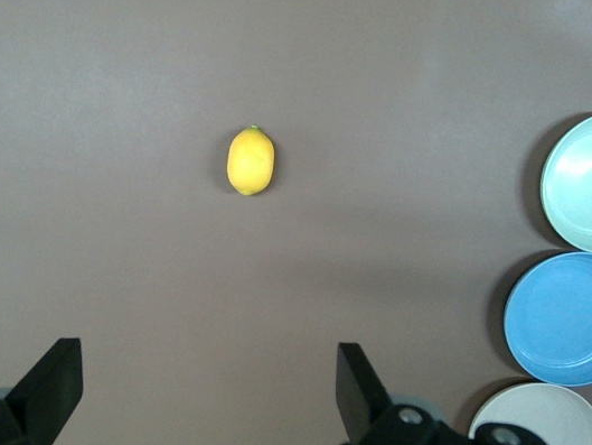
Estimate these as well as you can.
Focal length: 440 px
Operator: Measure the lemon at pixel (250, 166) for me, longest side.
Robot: Somewhere around 8.7 centimetres.
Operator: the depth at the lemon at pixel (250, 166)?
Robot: Approximately 55.9 centimetres.
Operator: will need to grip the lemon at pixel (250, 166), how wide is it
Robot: Approximately 5.8 centimetres.
